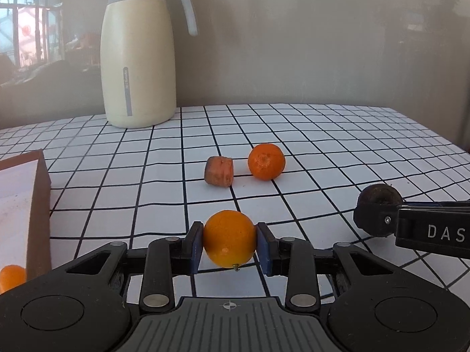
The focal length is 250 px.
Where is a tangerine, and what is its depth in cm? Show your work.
Pixel: (266, 161)
Endpoints: (258, 145), (274, 178)
Size in pixels = √((274 - 258)² + (178 - 145)²) = 37 px
Real size ≈ 3.9 cm
Depth = focal length · real size / size in pixels = 250 · 3.9 / 37 = 26.4 cm
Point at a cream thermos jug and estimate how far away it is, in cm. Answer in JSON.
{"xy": [138, 44], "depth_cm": 33.2}
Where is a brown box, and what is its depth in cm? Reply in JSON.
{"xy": [39, 230], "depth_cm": 14.6}
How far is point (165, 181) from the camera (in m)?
0.262
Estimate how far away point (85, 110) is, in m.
0.485
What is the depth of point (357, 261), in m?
0.081
